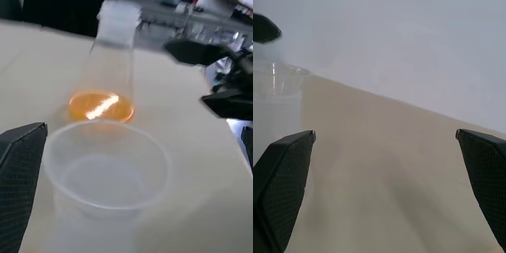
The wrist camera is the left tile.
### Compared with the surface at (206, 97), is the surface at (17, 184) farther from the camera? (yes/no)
No

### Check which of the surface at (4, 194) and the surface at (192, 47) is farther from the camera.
surface at (192, 47)

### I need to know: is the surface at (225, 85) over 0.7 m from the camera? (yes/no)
No

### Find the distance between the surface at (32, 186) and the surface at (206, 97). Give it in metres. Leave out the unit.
0.218

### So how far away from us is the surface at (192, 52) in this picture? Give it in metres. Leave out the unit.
0.317

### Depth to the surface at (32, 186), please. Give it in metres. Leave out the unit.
0.088

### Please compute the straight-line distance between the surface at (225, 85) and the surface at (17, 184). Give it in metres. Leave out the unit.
0.257

